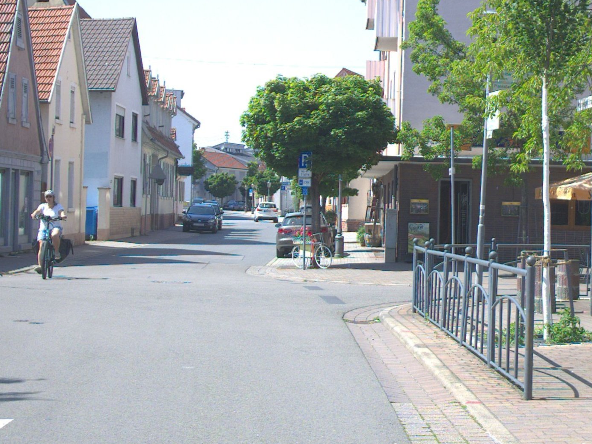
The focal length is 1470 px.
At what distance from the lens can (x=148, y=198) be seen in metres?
65.1

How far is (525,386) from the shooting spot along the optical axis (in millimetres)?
11594

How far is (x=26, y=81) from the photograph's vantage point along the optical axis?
132 feet

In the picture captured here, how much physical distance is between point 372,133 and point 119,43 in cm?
2522

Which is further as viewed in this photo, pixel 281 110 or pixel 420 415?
pixel 281 110

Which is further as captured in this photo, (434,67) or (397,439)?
(434,67)

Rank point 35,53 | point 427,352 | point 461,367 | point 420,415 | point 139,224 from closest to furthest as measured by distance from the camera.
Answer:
point 420,415, point 461,367, point 427,352, point 35,53, point 139,224

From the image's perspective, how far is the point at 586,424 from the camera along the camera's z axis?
9706mm

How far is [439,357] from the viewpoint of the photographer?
45.9 feet

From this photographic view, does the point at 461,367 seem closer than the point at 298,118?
Yes

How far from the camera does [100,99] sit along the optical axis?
50.7 metres

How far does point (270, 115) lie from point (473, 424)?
29.2 meters

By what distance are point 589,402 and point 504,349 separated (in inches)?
165

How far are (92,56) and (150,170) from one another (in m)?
15.9

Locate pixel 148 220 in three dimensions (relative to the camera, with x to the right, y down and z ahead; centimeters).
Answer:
(-647, -6, 6459)

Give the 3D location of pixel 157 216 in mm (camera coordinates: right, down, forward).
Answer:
(-6381, -264, 67846)

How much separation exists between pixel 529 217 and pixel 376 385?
2882cm

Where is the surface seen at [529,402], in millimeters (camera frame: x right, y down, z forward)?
(1707, 1310, 10704)

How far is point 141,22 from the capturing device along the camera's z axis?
201 feet

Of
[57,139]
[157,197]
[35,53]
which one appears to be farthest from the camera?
[157,197]

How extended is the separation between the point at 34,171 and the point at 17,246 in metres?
3.02

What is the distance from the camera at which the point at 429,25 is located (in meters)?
35.2

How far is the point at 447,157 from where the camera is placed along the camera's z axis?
119 feet
